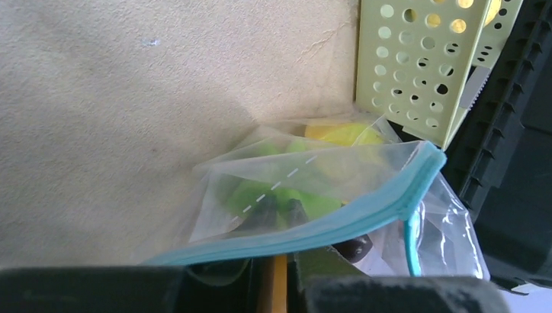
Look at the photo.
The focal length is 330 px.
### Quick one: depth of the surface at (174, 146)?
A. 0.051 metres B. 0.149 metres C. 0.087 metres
B. 0.149 metres

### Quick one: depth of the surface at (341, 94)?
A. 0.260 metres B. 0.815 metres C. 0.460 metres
A. 0.260 metres

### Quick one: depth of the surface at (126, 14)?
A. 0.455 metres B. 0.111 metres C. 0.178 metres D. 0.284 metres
B. 0.111 metres

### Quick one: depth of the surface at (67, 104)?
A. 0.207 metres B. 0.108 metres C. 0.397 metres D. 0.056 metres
B. 0.108 metres

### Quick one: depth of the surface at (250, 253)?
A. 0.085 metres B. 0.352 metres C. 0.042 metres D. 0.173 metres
A. 0.085 metres

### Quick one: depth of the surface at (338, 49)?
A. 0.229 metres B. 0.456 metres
A. 0.229 metres

